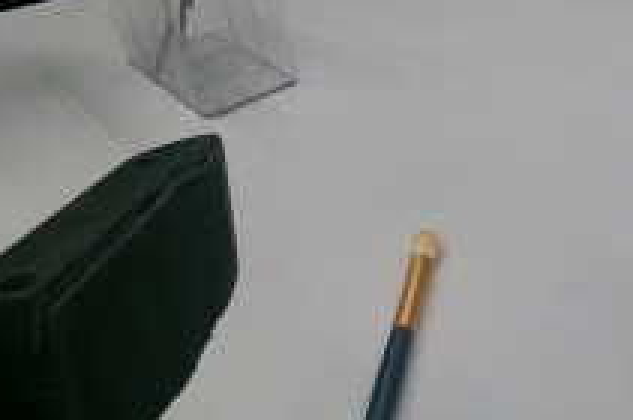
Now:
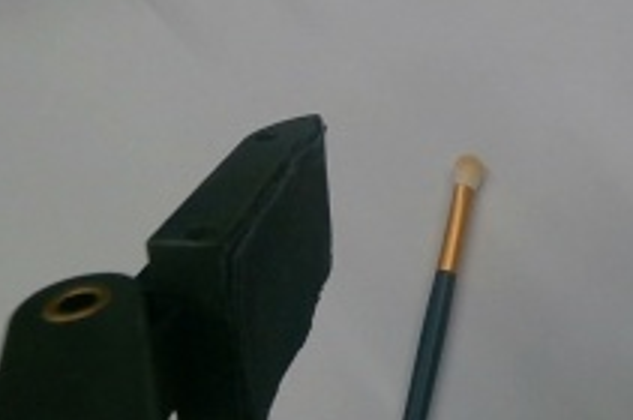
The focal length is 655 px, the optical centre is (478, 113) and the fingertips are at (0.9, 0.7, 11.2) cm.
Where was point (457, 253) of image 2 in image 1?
[414, 311]
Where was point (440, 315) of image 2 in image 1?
[395, 364]
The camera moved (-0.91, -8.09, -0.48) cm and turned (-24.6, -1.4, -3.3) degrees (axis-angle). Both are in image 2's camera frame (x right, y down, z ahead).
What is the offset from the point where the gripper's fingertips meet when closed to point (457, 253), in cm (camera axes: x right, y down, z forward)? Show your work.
In image 1: (414, 311)
Lens distortion: small
Without the rotation = (414, 311) rotated by (24.6, 1.4, 3.3) degrees = (429, 20)
Parallax in y = 20 - 253 = -233 px
Pixels from centre = 20 - 113 = -93 px
Depth = (focal length * move down - pixels from centre * move ahead) / parallax = (655 * (-8.09) - (-93) * (-0.48)) / (-233) = (-5298.95 - 44.64) / (-233) = -5343.59 / (-233) = 22.9 cm
Right of the camera = (x - centre x) * depth / focal length = (457 - 478) * 22.9 / 655 = -0.7 cm
Down from the camera = (y - centre y) * depth / focal length = (253 - 113) * 22.9 / 655 = 4.9 cm
Offset = (right, down, depth) - fingertips = (-0.7, 4.9, 22.9) - (0.9, 0.7, 11.2) = (-1.6, 4.2, 11.7) cm
Between the fingers? no
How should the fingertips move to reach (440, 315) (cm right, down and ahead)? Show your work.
In image 1: (395, 364)
Lens distortion: small
Without the rotation = (395, 364) rotated by (24.6, 1.4, 3.3) degrees = (411, 67)
Parallax in y = 67 - 315 = -248 px
Pixels from centre = 67 - 113 = -46 px
Depth = (focal length * move down - pixels from centre * move ahead) / parallax = (655 * (-8.09) - (-46) * (-0.48)) / (-248) = (-5298.95 - 22.08) / (-248) = -5321.03 / (-248) = 21.5 cm
Right of the camera = (x - centre x) * depth / focal length = (440 - 478) * 21.5 / 655 = -1.2 cm
Down from the camera = (y - centre y) * depth / focal length = (315 - 113) * 21.5 / 655 = 6.6 cm
Offset = (right, down, depth) - fingertips = (-1.2, 6.6, 21.5) - (0.9, 0.7, 11.2) = (-2.1, 5.9, 10.3) cm
Between the fingers? no
